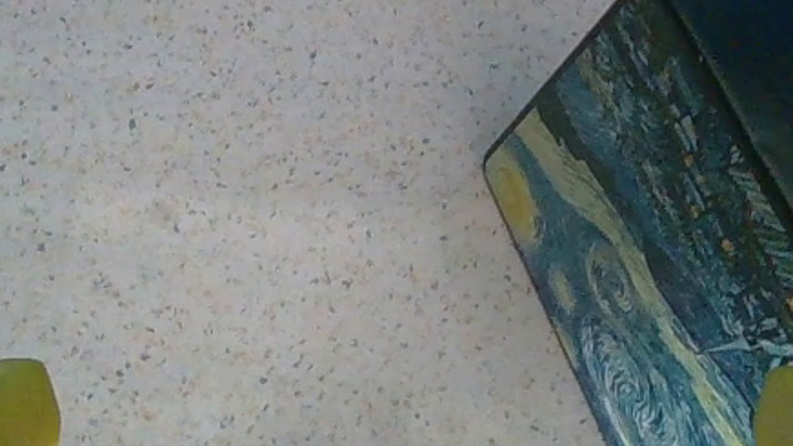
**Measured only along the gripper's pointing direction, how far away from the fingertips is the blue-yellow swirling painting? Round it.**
11 cm.

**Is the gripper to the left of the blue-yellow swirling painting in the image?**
Yes.

